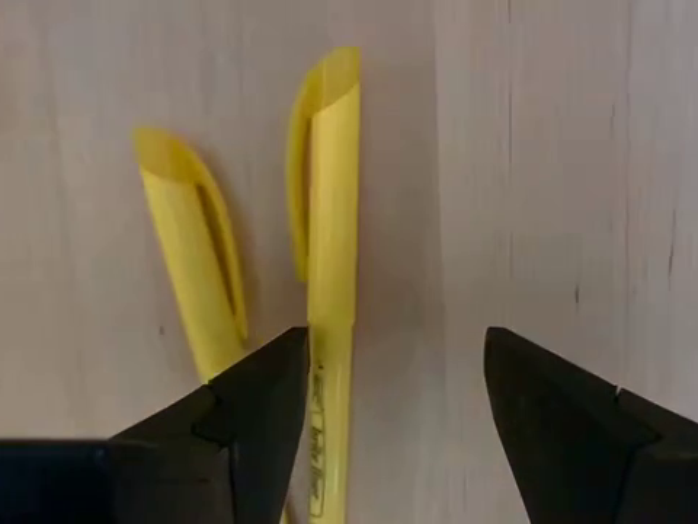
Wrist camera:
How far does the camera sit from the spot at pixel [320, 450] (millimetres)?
112 mm
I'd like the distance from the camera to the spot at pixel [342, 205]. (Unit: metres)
0.107 m
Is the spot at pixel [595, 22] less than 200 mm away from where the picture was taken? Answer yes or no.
yes
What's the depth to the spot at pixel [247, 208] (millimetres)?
119 mm
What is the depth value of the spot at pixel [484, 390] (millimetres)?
121 mm
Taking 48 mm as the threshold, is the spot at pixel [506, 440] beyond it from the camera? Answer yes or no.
yes
